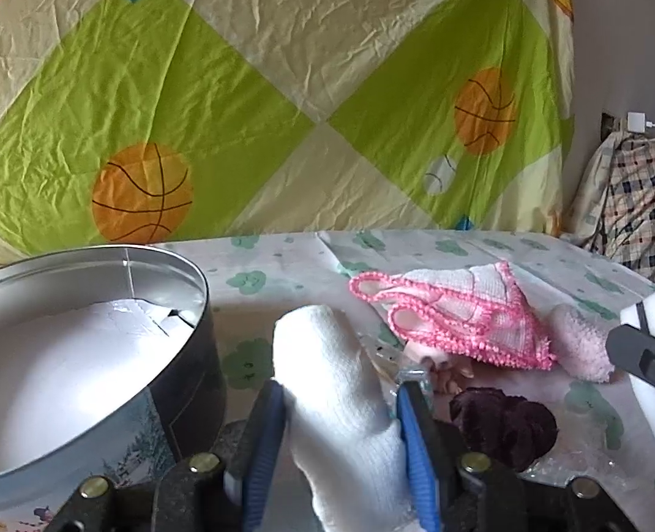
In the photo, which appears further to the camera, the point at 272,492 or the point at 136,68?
the point at 136,68

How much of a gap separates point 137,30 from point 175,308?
14.55 inches

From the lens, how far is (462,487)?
0.225ft

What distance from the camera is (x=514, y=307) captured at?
206mm

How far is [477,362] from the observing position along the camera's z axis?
251mm

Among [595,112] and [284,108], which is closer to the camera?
[284,108]

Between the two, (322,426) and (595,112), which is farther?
(595,112)

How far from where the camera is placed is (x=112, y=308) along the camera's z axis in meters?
0.298

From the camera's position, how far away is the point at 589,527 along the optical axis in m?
0.046

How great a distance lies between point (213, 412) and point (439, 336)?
5.17 inches

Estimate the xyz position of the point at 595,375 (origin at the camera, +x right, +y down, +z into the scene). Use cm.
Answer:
(19.6, 7.6, 21.3)

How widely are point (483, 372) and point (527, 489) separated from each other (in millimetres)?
189

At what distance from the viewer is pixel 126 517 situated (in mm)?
60

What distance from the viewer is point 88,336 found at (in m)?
0.259

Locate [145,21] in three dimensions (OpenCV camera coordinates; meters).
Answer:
(-0.234, -0.321, 0.365)

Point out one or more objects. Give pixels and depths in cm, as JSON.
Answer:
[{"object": "dark purple scrunchie", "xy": [501, 424], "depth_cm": 14.7}, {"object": "rolled white cloth", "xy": [336, 406], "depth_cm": 10.3}, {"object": "round tin", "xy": [45, 387], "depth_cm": 19.5}]

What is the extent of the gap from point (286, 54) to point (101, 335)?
0.402 m

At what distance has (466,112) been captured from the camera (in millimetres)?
561
